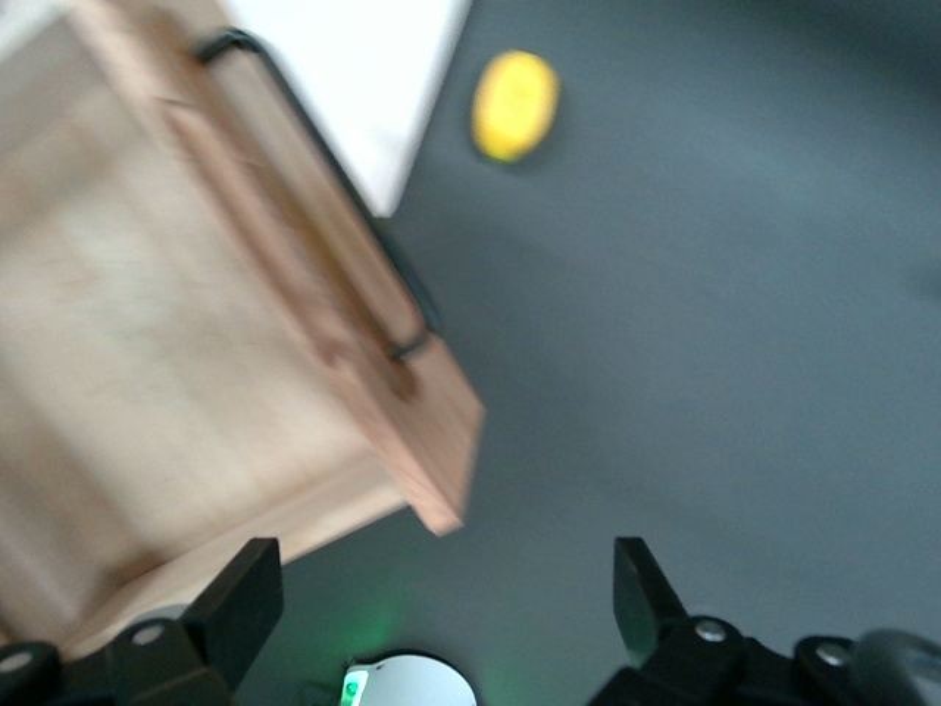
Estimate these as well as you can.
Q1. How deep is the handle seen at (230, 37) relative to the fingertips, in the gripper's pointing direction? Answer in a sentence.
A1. Only counting the approach direction, the handle seen at (230, 37) is forward of the fingertip plane by 10.4 cm.

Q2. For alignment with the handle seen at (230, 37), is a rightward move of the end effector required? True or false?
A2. False.

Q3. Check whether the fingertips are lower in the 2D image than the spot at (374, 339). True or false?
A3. True.

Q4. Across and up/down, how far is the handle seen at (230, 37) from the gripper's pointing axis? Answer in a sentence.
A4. The alignment correction needed for the handle seen at (230, 37) in the gripper's frame is 9.5 cm to the left and 17.4 cm up.

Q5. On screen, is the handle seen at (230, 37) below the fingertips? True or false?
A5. False.

